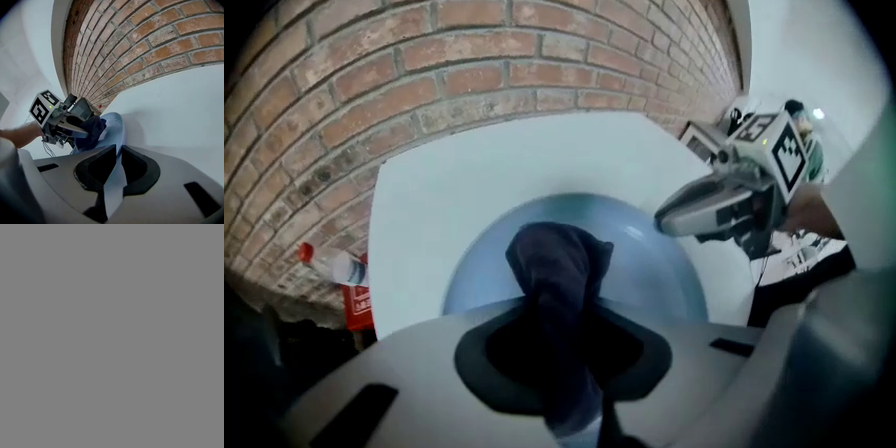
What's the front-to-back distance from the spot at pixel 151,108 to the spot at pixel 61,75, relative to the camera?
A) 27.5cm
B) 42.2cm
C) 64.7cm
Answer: C)
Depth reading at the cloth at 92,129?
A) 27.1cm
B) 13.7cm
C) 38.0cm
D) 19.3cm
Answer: D)
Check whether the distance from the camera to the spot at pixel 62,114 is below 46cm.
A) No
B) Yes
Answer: B)
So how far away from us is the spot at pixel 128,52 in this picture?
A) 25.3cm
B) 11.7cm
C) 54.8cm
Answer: A)
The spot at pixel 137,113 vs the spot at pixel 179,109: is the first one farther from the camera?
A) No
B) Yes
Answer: B)
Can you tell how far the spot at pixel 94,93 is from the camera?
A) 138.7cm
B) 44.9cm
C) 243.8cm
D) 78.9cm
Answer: D)
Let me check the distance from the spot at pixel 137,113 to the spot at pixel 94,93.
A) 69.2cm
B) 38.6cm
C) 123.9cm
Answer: A)
